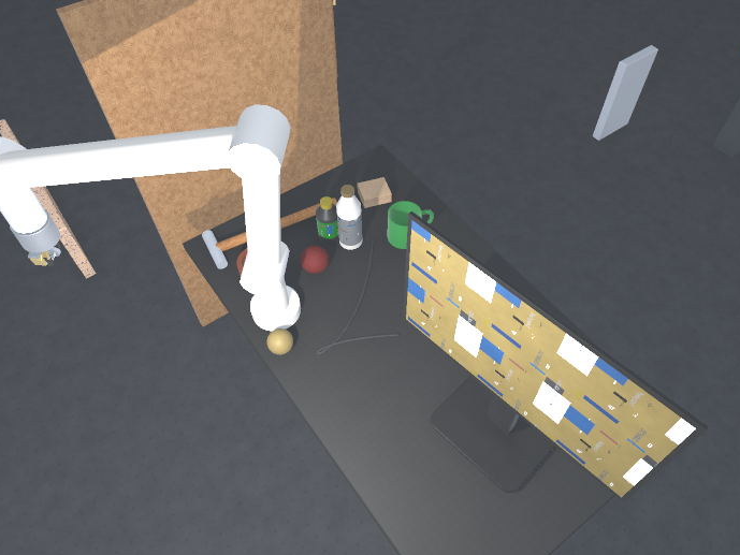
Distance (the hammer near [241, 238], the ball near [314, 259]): 0.2 m
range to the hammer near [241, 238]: 1.5 m
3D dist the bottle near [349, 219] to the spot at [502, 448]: 0.6 m
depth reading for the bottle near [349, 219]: 1.4 m
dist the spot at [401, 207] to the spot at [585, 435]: 0.7 m
